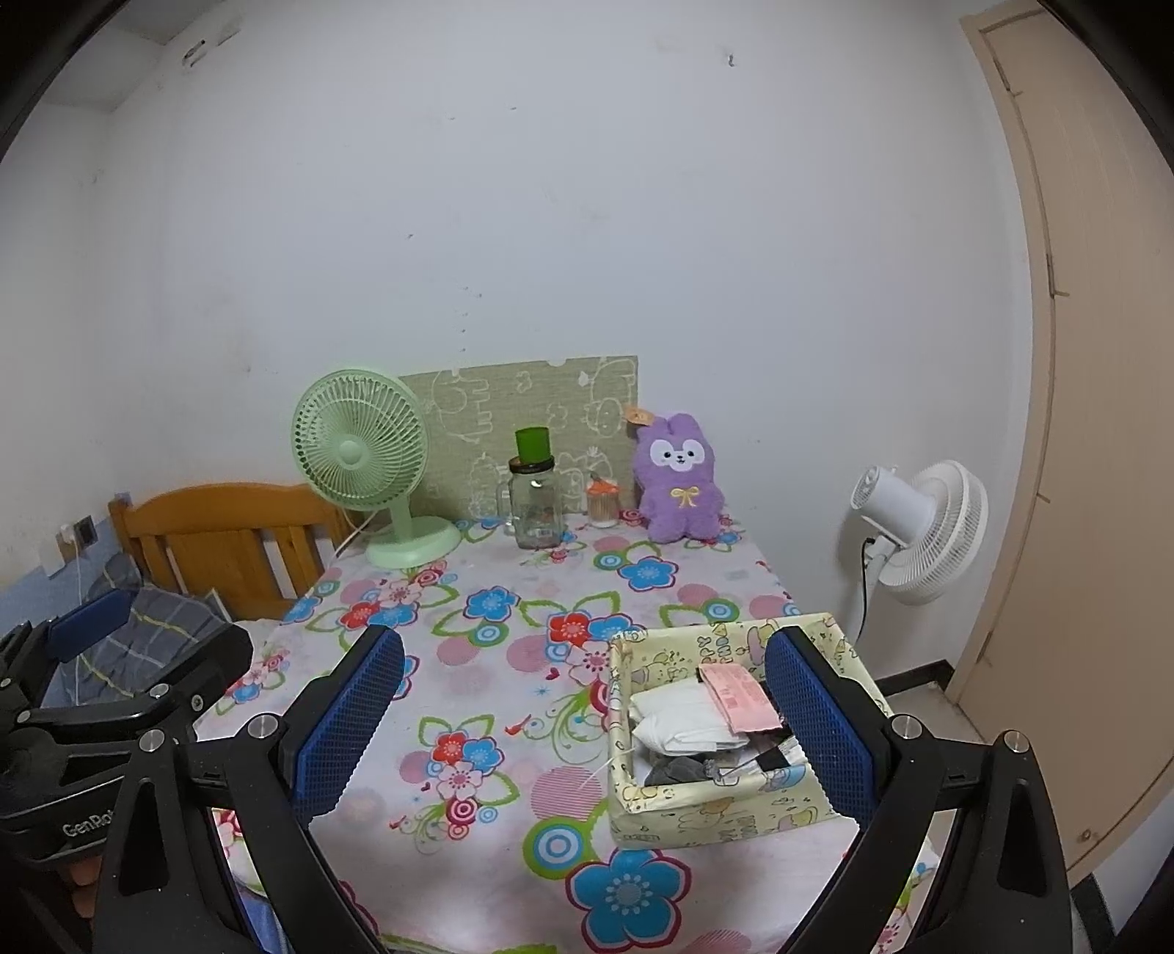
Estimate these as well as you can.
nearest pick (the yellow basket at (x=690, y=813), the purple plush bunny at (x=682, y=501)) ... yellow basket
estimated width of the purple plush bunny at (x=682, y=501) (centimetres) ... 12
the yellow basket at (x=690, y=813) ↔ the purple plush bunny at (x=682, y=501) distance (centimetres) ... 52
